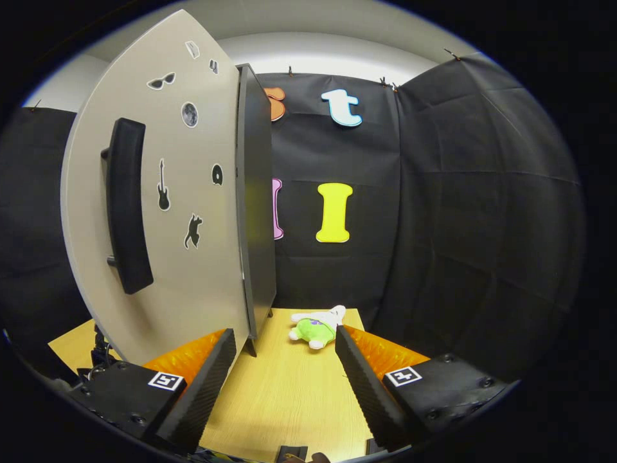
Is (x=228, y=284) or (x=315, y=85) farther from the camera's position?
(x=315, y=85)

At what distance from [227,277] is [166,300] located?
158 millimetres

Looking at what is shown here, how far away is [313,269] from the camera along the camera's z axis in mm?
871

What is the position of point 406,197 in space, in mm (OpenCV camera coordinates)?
(426, -164, 812)

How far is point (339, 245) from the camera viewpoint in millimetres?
857

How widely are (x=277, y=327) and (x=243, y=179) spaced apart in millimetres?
531

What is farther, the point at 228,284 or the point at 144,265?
the point at 228,284

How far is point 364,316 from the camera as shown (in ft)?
3.08

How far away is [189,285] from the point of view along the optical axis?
0.20 meters

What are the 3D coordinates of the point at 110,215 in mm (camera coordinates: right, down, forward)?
(-107, -11, 74)

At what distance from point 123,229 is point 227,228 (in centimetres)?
23.4

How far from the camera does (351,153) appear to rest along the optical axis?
0.79 m

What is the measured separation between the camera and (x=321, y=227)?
0.84 metres

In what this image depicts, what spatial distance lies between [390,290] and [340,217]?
457mm

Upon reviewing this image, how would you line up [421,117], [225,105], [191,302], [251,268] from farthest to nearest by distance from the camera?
[421,117] > [251,268] > [225,105] > [191,302]

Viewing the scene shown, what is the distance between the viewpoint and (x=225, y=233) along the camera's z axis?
0.31 m

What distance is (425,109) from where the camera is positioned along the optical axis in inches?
23.81

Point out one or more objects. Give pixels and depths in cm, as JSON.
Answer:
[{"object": "table", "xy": [286, 393], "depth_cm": 33.0}]
